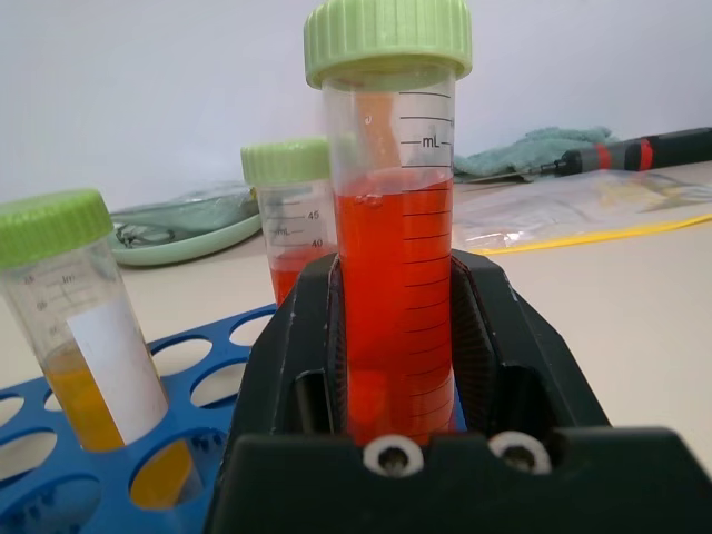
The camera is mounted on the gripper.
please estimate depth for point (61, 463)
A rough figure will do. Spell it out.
five inches
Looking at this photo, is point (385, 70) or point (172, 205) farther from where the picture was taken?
point (172, 205)
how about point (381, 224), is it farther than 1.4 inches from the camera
yes
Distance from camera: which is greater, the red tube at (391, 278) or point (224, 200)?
point (224, 200)
